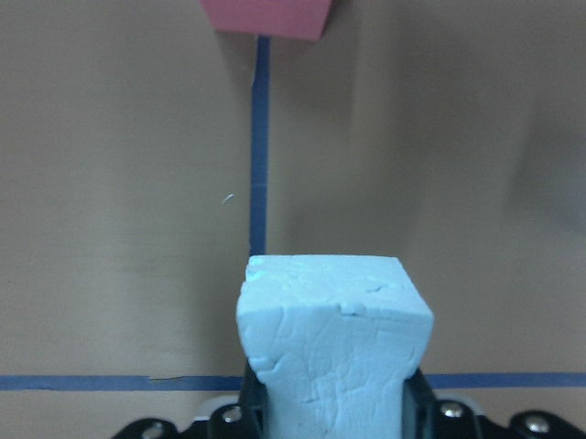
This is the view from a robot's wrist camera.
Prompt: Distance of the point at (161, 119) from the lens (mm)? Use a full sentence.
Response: In camera coordinates, the point at (161, 119) has a depth of 249 mm.

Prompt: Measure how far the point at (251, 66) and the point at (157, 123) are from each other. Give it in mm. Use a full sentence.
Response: Between the point at (251, 66) and the point at (157, 123), the distance is 65 mm.

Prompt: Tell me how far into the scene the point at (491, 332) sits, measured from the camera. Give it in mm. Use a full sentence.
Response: Seen from the camera, the point at (491, 332) lies at a depth of 277 mm.

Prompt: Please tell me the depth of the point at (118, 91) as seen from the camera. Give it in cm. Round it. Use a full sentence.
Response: Seen from the camera, the point at (118, 91) lies at a depth of 25 cm.

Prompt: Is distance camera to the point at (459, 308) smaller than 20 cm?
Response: no

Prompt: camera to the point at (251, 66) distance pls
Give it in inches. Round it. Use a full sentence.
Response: Relative to the camera, the point at (251, 66) sits at a depth of 10 in.

